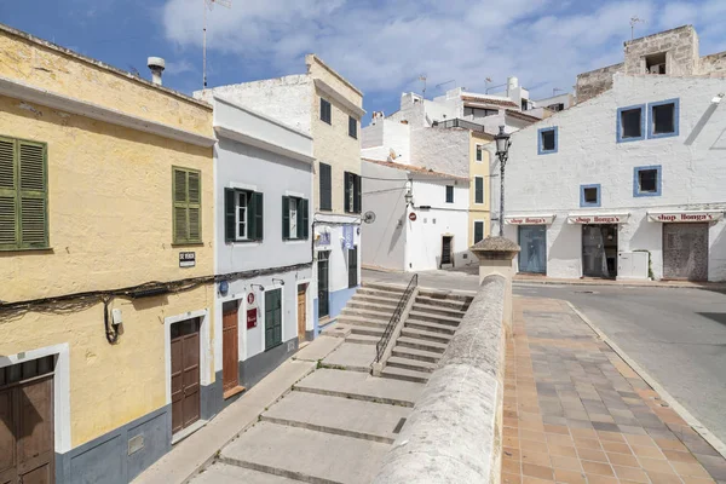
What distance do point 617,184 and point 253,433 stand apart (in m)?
21.8

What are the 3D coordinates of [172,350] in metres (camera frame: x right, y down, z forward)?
(-4.30, 2.45, 9.76)

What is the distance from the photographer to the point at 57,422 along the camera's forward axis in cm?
728

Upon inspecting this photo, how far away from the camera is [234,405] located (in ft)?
37.2

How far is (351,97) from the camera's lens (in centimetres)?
1886

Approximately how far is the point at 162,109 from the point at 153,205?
6.90ft

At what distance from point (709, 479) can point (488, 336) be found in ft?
6.91

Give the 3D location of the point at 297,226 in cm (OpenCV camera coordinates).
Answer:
(-227, -52, 1486)

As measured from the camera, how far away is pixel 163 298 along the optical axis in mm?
9359

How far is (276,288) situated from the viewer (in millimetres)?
13523

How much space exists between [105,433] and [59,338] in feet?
6.83

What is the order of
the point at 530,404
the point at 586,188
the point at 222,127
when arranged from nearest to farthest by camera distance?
the point at 530,404 → the point at 222,127 → the point at 586,188

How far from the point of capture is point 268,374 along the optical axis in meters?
13.2

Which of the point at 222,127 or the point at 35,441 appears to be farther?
the point at 222,127

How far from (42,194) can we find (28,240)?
30.7 inches

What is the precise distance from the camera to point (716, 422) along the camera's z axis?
17.3 ft

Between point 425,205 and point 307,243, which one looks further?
point 425,205

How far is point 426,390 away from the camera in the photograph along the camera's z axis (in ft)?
10.00

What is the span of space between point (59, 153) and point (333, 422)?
26.0 ft

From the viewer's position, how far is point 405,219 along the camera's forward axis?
25812mm

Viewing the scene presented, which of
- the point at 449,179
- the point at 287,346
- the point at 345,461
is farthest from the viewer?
the point at 449,179

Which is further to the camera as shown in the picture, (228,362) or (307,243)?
(307,243)

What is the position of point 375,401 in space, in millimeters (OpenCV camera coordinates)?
(337, 4221, 11461)
